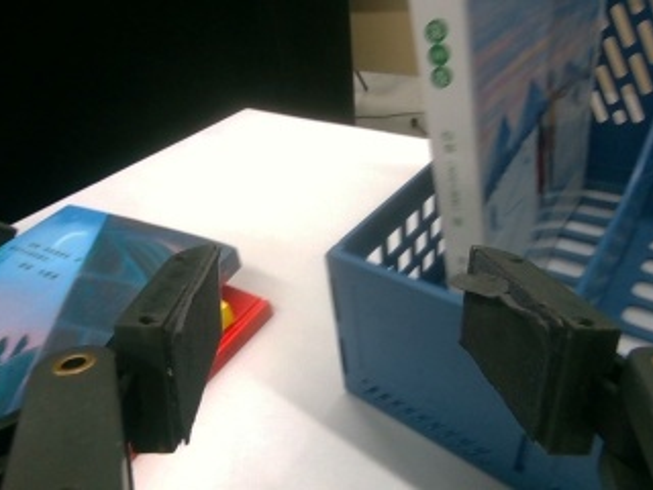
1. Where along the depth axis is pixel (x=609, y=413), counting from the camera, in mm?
approximately 68 millimeters
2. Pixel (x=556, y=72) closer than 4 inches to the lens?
nope
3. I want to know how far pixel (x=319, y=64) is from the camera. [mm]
approximately 1433 millimeters
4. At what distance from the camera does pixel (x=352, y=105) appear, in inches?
approximately 59.7 inches
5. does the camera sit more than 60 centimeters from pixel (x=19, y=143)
yep
